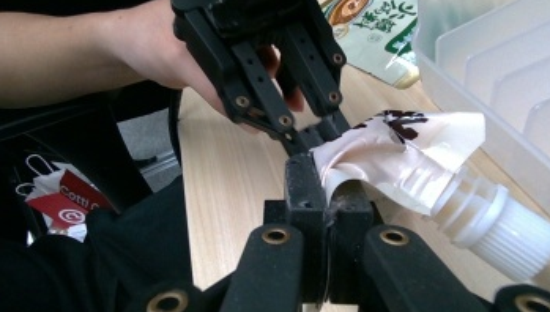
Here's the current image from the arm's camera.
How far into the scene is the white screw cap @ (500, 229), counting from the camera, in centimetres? 9.3 cm
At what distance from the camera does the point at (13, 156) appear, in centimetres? 107.7 cm
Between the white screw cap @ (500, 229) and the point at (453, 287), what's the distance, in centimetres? 5.1 cm
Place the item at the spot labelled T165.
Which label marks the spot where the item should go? The item should go at the spot labelled T165.
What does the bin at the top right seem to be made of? Clear plastic
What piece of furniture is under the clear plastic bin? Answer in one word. Table
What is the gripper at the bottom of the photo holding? A shiny pouch with a white cap
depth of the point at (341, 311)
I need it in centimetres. 19.6 cm
